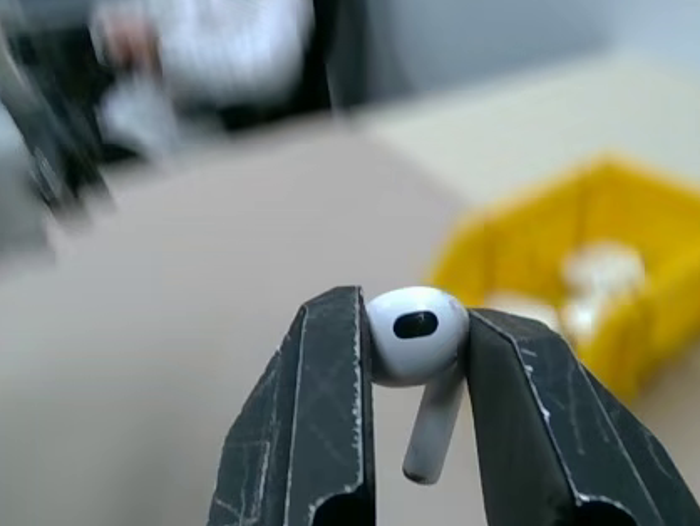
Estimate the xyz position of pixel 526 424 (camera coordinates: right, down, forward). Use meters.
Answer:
(0.018, 0.017, 0.067)

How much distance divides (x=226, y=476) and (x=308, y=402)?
0.42 inches

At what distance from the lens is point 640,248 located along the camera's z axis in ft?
1.364

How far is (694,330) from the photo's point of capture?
1.179 feet

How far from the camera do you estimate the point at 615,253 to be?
42.5cm

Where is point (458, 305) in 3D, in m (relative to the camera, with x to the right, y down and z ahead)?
(0.016, 0.006, 0.097)

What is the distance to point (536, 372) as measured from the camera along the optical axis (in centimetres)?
7.1

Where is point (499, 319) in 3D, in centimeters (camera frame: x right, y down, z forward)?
(2.0, 0.8, 9.0)

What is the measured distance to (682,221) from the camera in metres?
0.388

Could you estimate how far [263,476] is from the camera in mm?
60

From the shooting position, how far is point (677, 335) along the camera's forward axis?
0.350 m

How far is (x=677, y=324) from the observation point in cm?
34.3

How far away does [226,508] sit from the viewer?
0.058 metres

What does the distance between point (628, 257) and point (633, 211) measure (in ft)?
0.094
